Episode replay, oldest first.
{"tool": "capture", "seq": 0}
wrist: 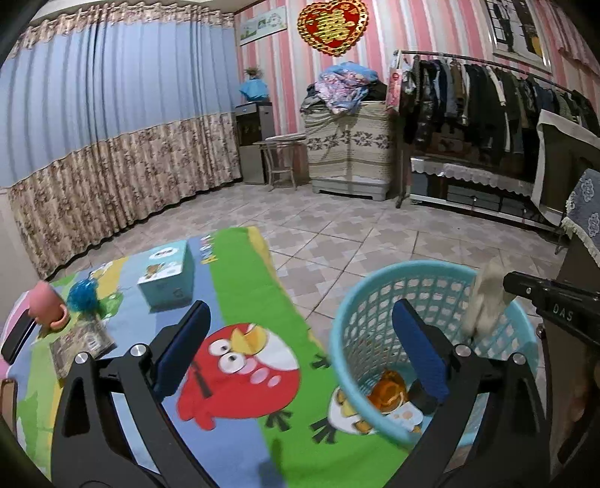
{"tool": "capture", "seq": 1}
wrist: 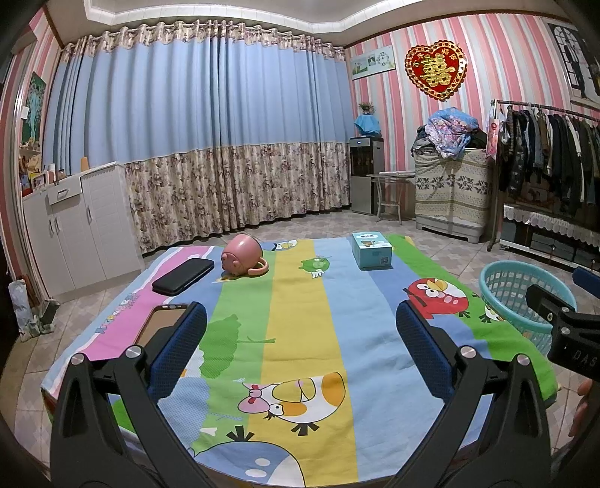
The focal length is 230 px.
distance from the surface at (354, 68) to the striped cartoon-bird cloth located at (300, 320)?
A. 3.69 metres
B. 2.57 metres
A
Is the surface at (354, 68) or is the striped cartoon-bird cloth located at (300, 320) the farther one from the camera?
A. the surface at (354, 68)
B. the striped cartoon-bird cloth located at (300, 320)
A
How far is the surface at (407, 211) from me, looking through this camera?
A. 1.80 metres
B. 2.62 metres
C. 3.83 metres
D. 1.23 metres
B
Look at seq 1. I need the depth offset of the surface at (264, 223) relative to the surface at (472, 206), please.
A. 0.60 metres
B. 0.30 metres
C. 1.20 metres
C
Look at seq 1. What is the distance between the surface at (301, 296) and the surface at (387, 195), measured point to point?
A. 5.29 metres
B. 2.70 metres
B
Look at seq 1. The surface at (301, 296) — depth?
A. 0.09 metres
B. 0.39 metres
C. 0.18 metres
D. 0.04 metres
B
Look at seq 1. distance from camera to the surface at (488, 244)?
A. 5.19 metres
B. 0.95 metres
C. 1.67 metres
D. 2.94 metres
C
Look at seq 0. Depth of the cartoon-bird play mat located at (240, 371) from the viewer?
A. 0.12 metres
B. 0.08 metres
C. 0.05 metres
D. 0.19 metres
D
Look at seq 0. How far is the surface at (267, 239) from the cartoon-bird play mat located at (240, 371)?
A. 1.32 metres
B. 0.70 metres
A
